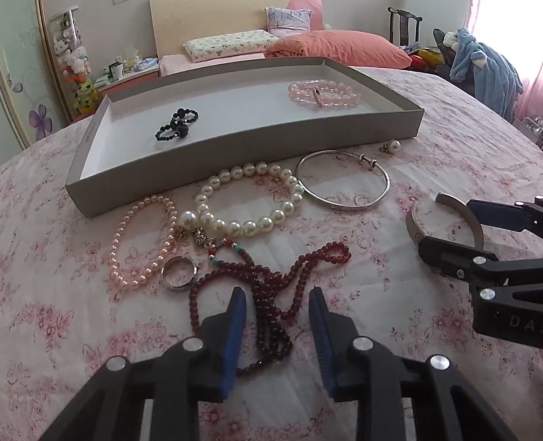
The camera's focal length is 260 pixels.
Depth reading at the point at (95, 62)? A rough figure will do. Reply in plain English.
Estimated at 1.39 metres.
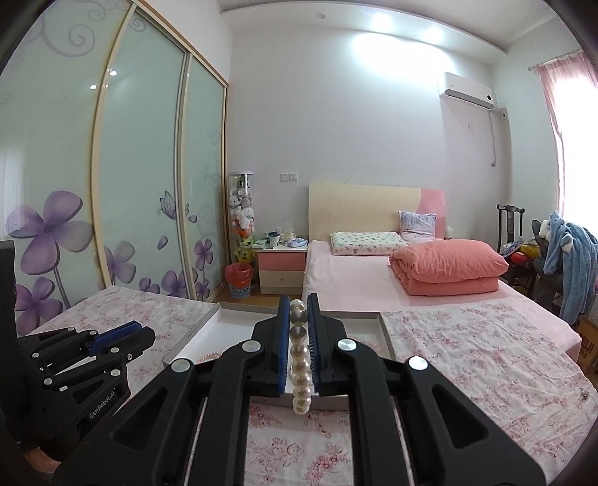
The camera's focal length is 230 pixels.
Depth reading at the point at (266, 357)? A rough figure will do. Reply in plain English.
Estimated at 0.07 metres.
